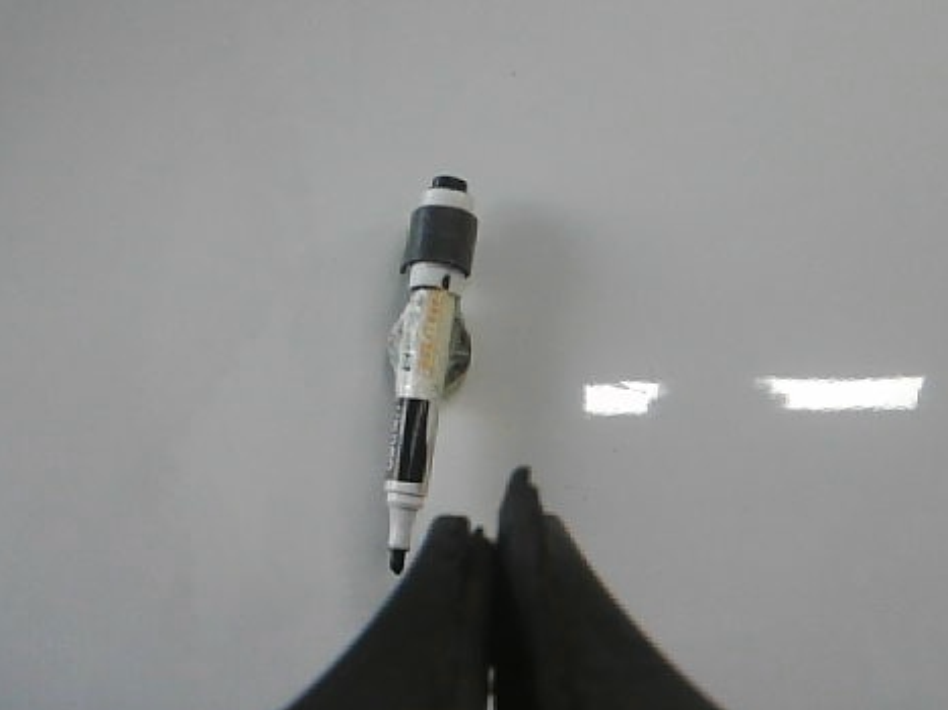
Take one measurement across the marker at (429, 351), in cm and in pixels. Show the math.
Physical size: about 11.3 cm
Edges: (423, 497), (438, 177)
Apparent size = sqrt((438 - 423)^2 + (497 - 177)^2) = 320 px
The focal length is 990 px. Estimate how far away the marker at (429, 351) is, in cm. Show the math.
Distance from the camera = focal length * physical size / apparent size = 990 * 11.3 / 320 = 35.0 cm
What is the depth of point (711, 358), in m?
0.37
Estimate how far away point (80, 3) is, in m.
0.39
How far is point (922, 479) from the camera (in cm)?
36.1
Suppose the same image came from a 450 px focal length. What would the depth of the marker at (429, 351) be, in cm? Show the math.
Distance from the camera = focal length * physical size / apparent size = 450 * 11.3 / 320 = 15.9 cm
